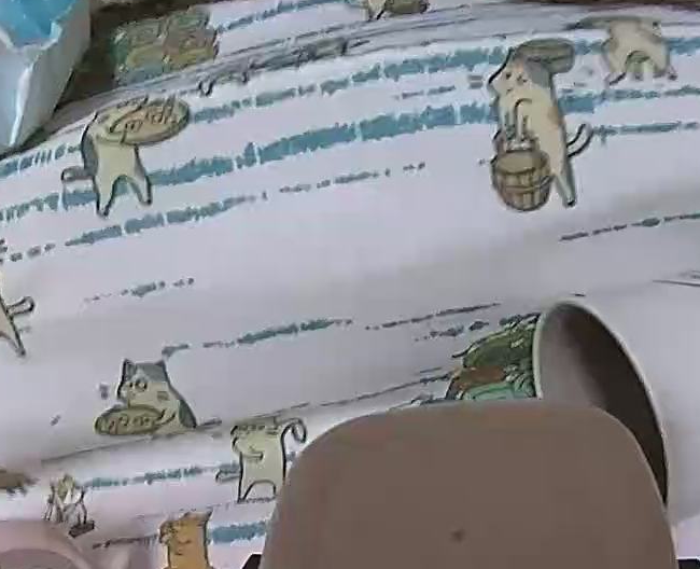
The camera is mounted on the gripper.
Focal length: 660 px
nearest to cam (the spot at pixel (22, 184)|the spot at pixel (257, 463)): the spot at pixel (22, 184)
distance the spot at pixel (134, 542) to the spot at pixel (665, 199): 23.7 cm
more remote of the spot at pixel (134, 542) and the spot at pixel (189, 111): the spot at pixel (134, 542)
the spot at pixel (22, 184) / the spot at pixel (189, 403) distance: 10.0 cm
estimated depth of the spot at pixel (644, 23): 20.1 cm
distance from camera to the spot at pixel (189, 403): 23.7 cm
